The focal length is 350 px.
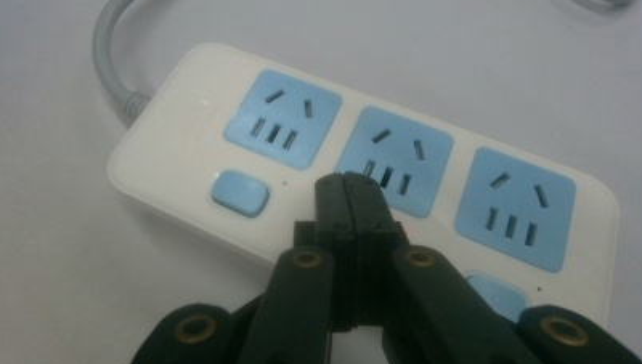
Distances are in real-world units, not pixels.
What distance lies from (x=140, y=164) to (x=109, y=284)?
0.051 meters

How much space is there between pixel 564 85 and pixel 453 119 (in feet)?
0.197

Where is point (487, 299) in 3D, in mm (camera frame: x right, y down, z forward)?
(49, 34, 103)

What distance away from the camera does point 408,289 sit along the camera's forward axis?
2.50 inches

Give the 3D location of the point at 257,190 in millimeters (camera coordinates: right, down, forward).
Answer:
(-21, 3, 115)

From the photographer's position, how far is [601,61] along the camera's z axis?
177mm

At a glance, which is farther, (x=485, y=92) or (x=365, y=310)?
(x=485, y=92)

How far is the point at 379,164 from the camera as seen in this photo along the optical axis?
0.394 ft

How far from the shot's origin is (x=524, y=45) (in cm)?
18.0

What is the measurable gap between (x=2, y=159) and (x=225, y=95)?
112 mm

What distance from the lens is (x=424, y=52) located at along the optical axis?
178 mm

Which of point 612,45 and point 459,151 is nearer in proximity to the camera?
point 459,151

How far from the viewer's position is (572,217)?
0.374 ft

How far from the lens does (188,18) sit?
7.28 inches

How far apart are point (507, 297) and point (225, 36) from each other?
0.560ft

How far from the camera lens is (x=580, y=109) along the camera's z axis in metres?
0.166

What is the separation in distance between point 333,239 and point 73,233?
0.404 feet

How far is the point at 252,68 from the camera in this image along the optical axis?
0.137m

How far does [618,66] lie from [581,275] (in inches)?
5.11

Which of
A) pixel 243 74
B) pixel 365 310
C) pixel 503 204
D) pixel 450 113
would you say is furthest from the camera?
pixel 450 113

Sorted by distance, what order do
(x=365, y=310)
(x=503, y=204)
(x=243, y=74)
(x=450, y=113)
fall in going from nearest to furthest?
(x=365, y=310)
(x=503, y=204)
(x=243, y=74)
(x=450, y=113)

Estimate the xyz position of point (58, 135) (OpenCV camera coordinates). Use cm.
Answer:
(-12.2, -2.2, 15.7)

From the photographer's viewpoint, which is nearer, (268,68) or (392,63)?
(268,68)
